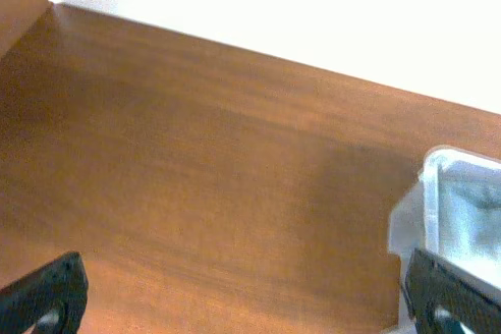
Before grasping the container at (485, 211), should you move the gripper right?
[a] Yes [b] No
a

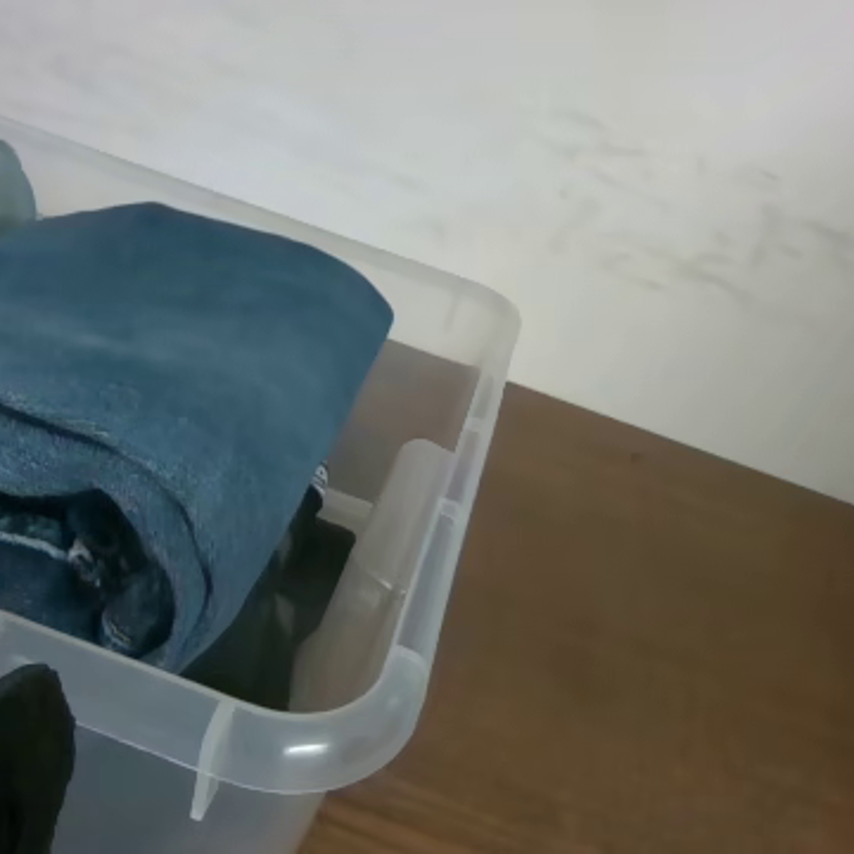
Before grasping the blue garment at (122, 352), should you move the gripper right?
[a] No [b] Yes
a

